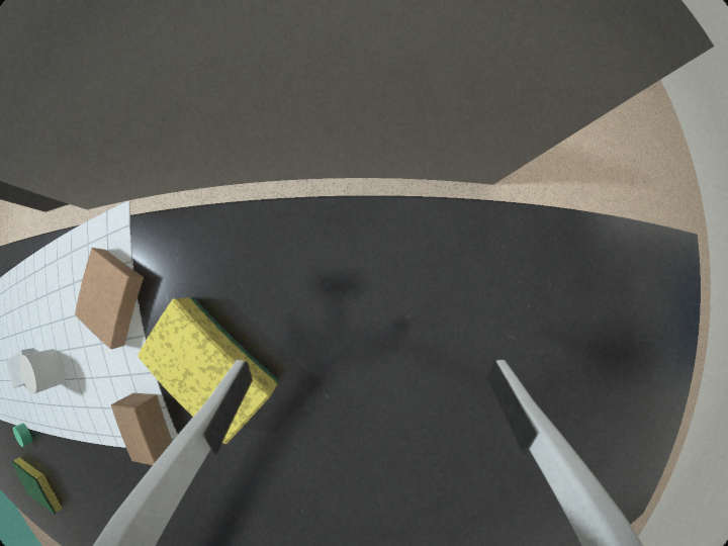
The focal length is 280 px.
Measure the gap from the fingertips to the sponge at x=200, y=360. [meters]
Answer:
around 0.116 meters
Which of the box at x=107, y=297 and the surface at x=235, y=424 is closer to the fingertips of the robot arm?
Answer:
the surface at x=235, y=424
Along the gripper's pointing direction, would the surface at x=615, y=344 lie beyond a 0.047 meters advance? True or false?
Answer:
true
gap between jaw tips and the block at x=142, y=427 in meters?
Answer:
around 0.188 meters
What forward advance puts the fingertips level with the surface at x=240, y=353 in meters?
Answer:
around 0.051 meters
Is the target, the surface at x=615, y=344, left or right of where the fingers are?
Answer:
right
